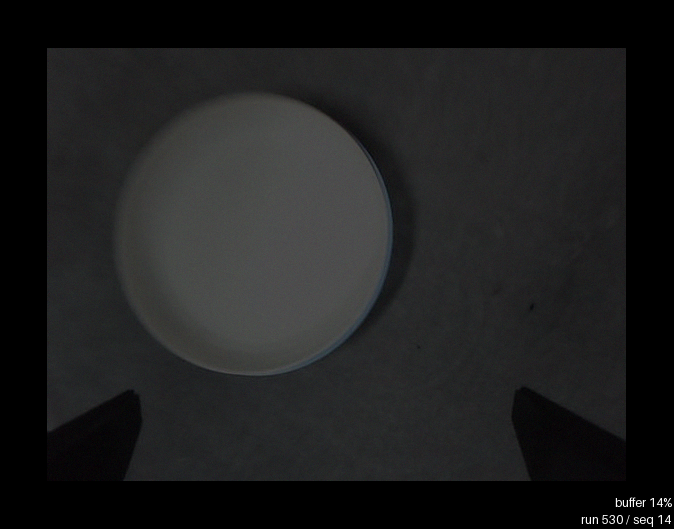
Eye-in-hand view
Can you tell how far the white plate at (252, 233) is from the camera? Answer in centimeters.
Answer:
38.9 cm
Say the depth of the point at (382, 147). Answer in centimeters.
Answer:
38.4 cm
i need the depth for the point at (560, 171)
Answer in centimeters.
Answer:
34.7 cm
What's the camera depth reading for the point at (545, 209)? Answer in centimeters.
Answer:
34.5 cm
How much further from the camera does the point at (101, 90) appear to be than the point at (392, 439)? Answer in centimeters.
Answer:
11.6 cm
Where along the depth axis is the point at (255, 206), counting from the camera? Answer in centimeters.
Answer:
39.1 cm
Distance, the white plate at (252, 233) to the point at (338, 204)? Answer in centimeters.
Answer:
7.1 cm
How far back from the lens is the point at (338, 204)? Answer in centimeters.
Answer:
37.0 cm
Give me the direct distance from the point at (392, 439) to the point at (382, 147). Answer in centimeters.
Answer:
21.2 cm
